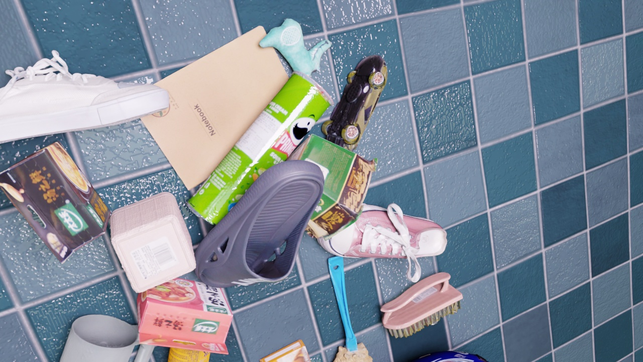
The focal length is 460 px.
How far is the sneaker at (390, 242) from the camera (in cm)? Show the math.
Opposite edges: (317, 238), (421, 274)
Actual size parallel to the image plane ≈ 17.7 cm
Size in pixels = √((421 − 317)² + (274 − 238)²) = 110 px
Depth = focal length × actual size ÷ size in pixels = 460 × 17.7 ÷ 110 = 74.0 cm
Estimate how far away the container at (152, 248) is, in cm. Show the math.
Opposite edges: (136, 202), (167, 281)
Actual size parallel to the image plane ≈ 11.0 cm
Size in pixels = √((167 − 136)² + (281 − 202)²) = 85 px
Depth = focal length × actual size ÷ size in pixels = 460 × 11.0 ÷ 85 = 59.5 cm
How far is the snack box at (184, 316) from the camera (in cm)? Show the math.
Opposite edges: (138, 316), (232, 316)
Actual size parallel to the image plane ≈ 12.6 cm
Size in pixels = 232 − 138 = 94 px
Depth = focal length × actual size ÷ size in pixels = 460 × 12.6 ÷ 94 = 61.7 cm
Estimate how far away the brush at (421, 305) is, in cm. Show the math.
Opposite edges: (384, 327), (454, 287)
Actual size parallel to the image plane ≈ 14.1 cm
Size in pixels = √((454 − 384)² + (327 − 287)²) = 81 px
Depth = focal length × actual size ÷ size in pixels = 460 × 14.1 ÷ 81 = 80.1 cm
